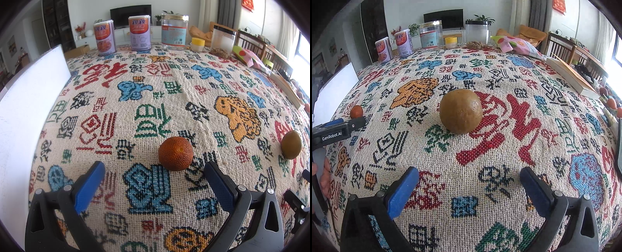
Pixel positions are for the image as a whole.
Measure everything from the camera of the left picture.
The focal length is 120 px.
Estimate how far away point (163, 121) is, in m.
0.15
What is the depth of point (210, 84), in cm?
19.7
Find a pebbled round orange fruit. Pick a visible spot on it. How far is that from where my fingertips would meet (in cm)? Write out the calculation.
Where the fingertips would meet: at (153, 159), depth ~ 13.1 cm
Pebbled round orange fruit: at (175, 153), depth ~ 9.4 cm
Ahead = object depth - fingertip depth = 9.4 - 13.1 = -3.7 cm
Right of the fingertips ~ 1.8 cm
Down from the fingertips ~ -1.4 cm
Distance = sqrt(ahead**2 + right**2 + down**2) = sqrt((-3.7)**2 + 1.8**2 + (-1.4)**2) = 4.3 cm
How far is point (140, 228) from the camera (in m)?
0.08
